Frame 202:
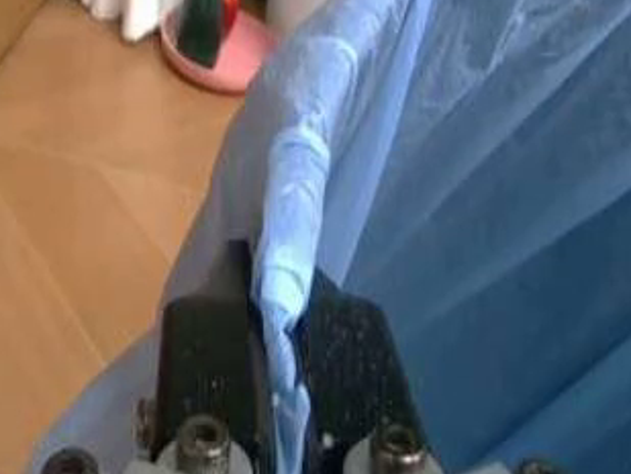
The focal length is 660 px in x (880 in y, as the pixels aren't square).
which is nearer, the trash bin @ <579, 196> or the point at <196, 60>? the trash bin @ <579, 196>
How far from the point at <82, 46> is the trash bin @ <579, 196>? 0.976 metres
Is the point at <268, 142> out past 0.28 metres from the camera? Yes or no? no
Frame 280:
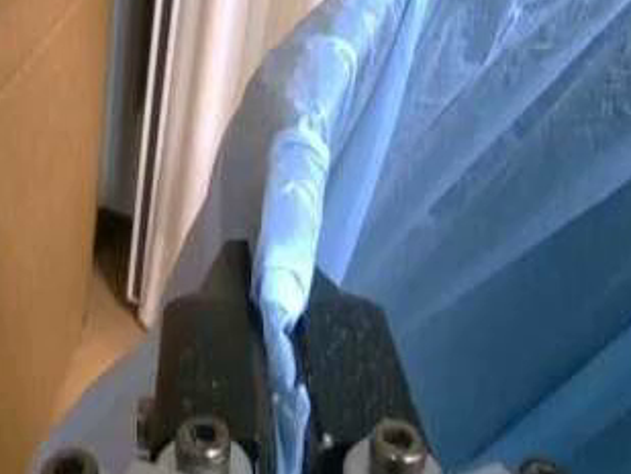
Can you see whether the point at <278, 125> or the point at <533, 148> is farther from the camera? the point at <533, 148>
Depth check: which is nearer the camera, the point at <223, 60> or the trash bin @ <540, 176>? the trash bin @ <540, 176>
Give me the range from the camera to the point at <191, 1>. 0.526 metres
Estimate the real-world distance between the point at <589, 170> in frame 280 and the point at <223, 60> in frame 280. 0.364 metres
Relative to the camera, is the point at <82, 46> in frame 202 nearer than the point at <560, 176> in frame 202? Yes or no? no
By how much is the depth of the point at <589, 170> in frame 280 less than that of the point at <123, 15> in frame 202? 0.862 metres
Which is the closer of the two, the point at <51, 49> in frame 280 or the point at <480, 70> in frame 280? the point at <480, 70> in frame 280
